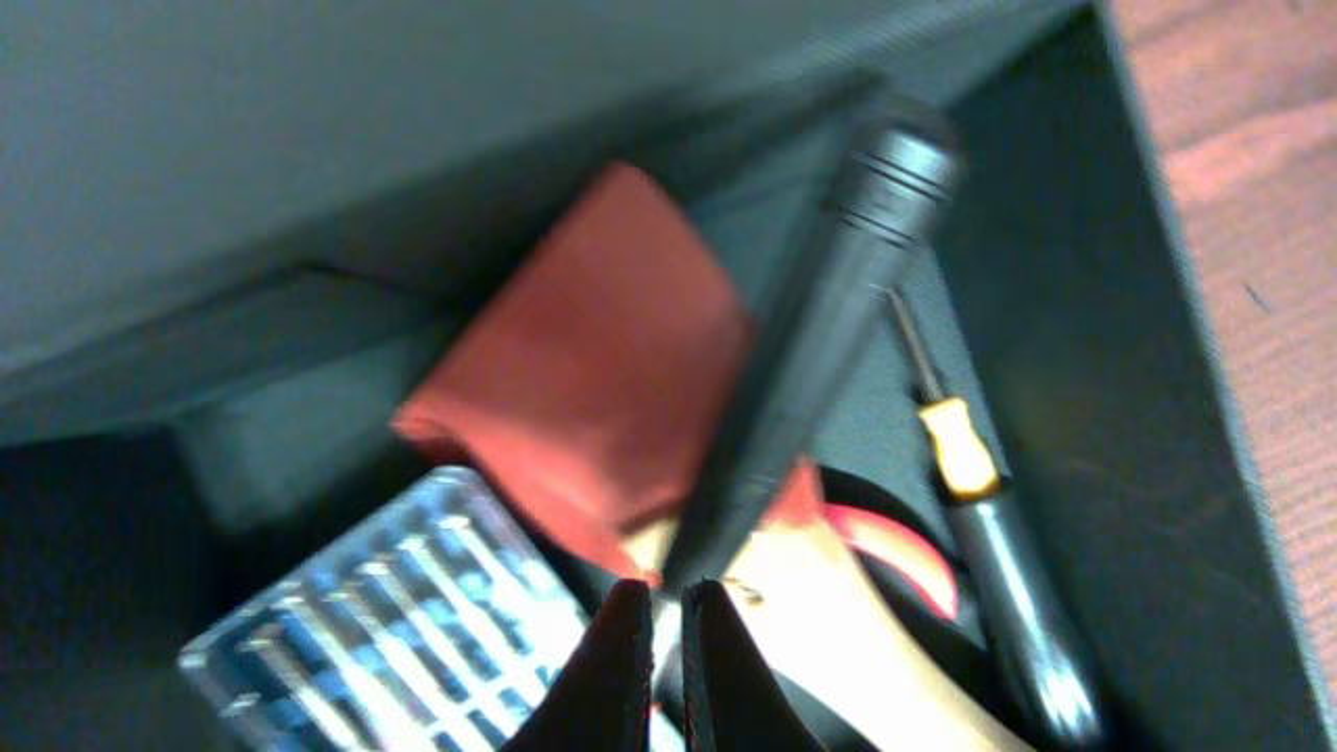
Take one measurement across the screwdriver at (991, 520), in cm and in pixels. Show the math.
Actual size: about 1.6 cm
Edge pixels: (955, 535), (1019, 509)
Apparent size = sqrt((1019 - 955)^2 + (535 - 509)^2) = 69 px
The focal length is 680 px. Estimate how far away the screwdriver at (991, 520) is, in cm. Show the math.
Distance = focal length * actual size / apparent size = 680 * 1.6 / 69 = 15.8 cm
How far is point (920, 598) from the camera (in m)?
0.168
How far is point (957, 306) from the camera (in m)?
0.168
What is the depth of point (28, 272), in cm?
8.7
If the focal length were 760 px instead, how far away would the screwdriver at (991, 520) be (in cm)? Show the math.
Distance = focal length * actual size / apparent size = 760 * 1.6 / 69 = 17.6 cm
